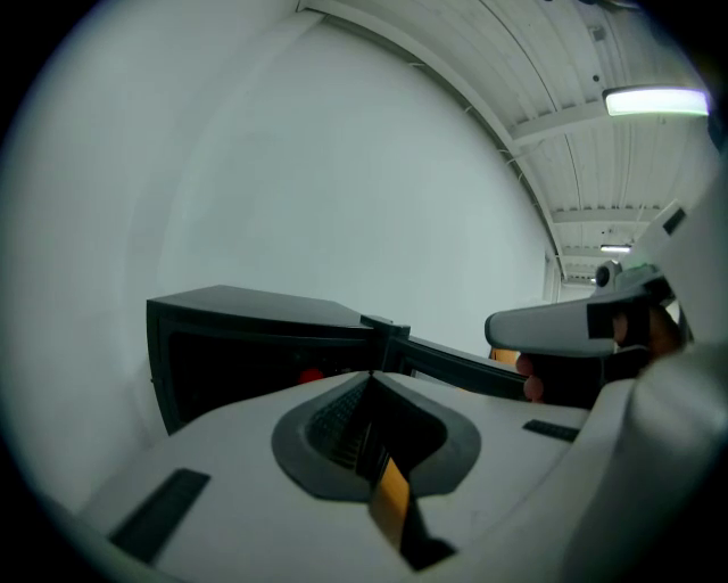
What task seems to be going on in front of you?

The exact task isn't clear, but a gripper is being held near a dark, open box-like object by a white wall.

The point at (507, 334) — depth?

8.2 cm.

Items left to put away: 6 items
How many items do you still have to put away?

6 items

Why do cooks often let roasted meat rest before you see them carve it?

Resting helps the meat keep more of its juices when it is cut.

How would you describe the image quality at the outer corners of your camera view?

Dark, with fisheye vignetting

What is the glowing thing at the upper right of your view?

A ceiling light

